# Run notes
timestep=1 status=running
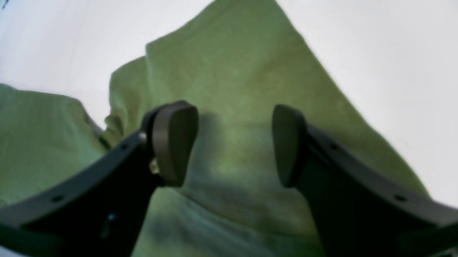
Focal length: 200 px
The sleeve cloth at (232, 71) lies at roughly 15.2 cm from the camera.
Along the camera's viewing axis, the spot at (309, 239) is 11.1 cm out.
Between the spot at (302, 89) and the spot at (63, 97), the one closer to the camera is the spot at (302, 89).
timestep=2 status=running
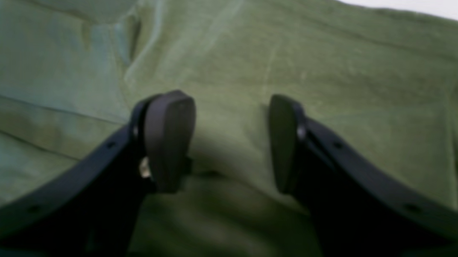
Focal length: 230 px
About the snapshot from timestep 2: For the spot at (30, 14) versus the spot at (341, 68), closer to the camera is the spot at (341, 68).
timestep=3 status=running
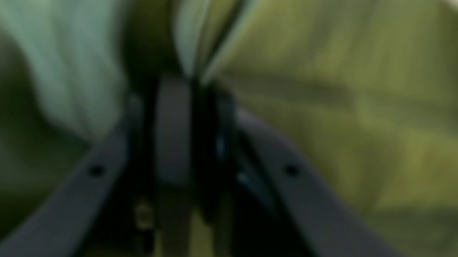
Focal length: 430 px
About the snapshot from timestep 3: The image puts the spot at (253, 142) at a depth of 9.3 cm.
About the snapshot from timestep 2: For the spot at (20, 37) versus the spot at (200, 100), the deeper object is the spot at (20, 37).
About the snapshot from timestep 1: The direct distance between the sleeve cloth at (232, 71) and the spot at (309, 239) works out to 12.2 cm.
